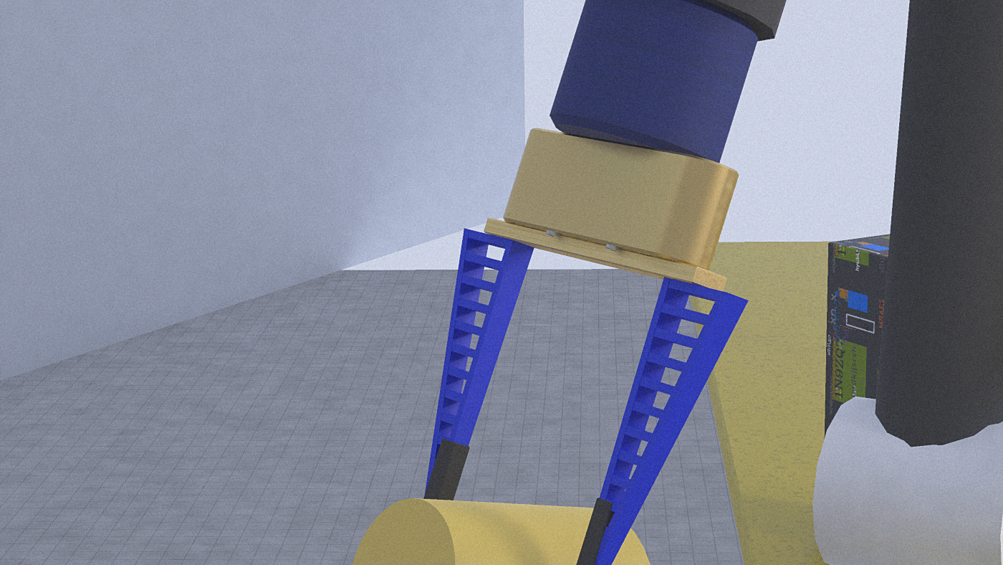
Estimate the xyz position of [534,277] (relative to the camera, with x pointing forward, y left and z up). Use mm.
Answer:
(5441, -86, 12)

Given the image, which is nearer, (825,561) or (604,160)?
(604,160)

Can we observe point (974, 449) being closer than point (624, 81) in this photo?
No

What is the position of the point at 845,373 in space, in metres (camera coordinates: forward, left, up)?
(1.356, -0.222, -0.058)

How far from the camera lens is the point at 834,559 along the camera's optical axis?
116.9cm

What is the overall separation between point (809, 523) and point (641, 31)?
75.5 centimetres

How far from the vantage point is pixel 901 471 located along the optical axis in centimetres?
113.0

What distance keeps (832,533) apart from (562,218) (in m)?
0.456

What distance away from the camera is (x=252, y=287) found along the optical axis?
523.9cm

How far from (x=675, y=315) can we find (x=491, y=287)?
0.101m

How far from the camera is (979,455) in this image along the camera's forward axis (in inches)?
43.91

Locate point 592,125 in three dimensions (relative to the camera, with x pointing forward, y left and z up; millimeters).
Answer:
(733, -32, 55)

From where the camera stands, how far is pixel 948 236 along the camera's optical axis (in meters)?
1.122

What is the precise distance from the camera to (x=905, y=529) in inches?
44.41

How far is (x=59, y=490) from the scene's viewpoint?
3.739 meters

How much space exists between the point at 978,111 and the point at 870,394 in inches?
10.82

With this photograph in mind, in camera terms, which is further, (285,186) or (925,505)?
(285,186)

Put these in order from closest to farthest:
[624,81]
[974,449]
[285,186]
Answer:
[624,81] < [974,449] < [285,186]

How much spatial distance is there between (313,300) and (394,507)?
449.2cm

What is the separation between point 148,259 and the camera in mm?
4880

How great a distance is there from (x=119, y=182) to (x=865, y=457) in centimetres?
378.8

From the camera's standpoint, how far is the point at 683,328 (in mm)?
4877

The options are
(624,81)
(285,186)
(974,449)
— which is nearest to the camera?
(624,81)
